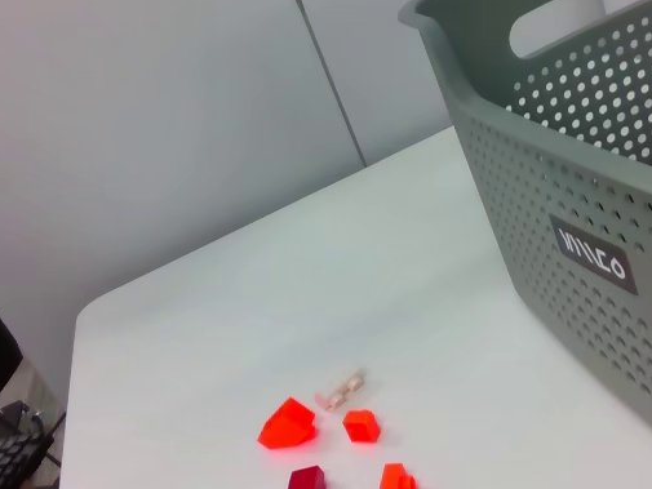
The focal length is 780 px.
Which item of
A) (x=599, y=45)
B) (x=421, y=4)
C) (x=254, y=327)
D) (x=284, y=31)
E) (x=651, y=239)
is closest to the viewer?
(x=651, y=239)

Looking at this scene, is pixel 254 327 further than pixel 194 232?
No

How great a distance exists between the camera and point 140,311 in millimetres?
697

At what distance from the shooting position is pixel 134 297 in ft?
2.389

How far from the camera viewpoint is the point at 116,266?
0.783 metres

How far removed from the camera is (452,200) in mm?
641

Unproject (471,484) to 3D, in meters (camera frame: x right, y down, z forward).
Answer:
(0.071, 0.117, 0.384)

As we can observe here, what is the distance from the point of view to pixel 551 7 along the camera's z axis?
768 millimetres

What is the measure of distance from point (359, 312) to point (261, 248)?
185 mm

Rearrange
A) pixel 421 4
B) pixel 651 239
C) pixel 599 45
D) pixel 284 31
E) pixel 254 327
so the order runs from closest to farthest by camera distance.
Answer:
pixel 651 239
pixel 421 4
pixel 599 45
pixel 254 327
pixel 284 31

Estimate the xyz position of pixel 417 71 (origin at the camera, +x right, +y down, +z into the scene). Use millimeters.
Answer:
(90, -170, 764)

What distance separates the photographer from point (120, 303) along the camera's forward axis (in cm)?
73.0

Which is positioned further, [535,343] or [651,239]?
[535,343]

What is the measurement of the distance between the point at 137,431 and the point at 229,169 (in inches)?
12.02

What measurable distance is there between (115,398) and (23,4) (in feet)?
1.121

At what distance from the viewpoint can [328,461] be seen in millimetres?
438

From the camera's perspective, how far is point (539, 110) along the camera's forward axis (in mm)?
486

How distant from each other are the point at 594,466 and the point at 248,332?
29.2cm

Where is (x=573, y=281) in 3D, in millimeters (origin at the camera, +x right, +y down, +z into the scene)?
(118, 18, 372)

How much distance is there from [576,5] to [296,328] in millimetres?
447

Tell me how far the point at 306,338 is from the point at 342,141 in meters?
0.285

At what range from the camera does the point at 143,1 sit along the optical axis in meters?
0.684

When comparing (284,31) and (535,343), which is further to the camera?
(284,31)
